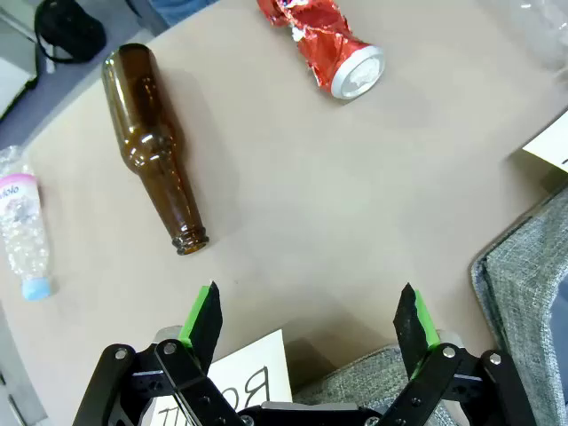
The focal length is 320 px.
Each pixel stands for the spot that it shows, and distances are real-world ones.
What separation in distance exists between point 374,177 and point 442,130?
0.071 m

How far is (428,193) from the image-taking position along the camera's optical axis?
231 millimetres

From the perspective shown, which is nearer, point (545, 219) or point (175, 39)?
point (545, 219)

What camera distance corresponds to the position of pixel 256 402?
0.178 m

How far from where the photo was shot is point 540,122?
21.6 centimetres

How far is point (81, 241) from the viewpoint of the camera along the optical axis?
0.278 metres

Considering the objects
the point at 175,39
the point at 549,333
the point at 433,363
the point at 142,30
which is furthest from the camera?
the point at 142,30

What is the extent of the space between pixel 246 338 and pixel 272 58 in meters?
0.240

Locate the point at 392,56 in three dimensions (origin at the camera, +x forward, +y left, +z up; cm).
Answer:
(24.5, -9.4, 14.0)

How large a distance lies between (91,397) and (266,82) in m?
0.258

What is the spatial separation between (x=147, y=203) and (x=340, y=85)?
18.8cm

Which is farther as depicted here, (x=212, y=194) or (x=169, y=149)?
(x=212, y=194)

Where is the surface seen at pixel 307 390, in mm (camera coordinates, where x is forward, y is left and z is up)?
(221, -18, -131)

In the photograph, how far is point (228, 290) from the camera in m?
0.249

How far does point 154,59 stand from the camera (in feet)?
0.847

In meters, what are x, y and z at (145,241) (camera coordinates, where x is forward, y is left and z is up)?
(0.264, 0.121, -0.021)

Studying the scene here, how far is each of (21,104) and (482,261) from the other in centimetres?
243.7

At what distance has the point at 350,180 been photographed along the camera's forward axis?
24.2 cm

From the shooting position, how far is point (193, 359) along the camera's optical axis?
91 mm

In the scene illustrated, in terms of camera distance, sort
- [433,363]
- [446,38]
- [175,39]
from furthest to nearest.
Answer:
[175,39] → [446,38] → [433,363]

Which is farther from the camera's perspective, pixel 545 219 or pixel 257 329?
pixel 257 329

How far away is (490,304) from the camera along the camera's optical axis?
0.204 metres

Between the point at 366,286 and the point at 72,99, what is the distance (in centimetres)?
186.0
